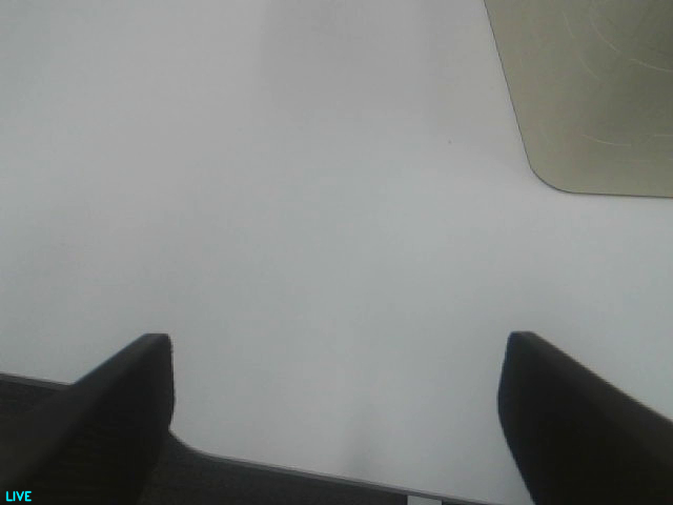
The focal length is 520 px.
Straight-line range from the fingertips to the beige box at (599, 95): 12.0 inches.
